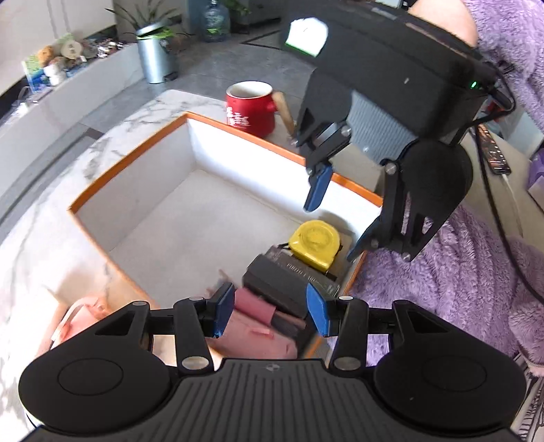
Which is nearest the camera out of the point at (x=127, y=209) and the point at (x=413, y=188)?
point at (x=413, y=188)
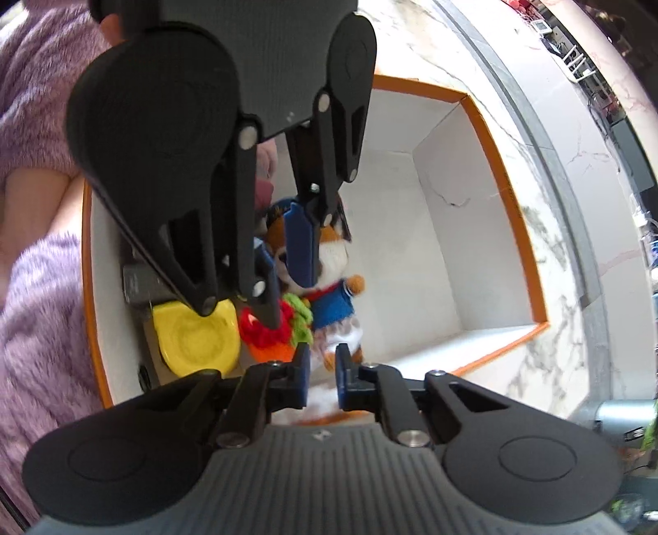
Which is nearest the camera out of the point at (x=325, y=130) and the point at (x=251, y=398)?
point at (x=251, y=398)
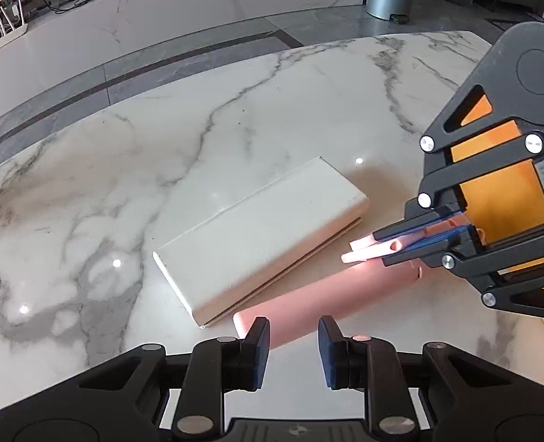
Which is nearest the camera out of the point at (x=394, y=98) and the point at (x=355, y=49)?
point at (x=394, y=98)
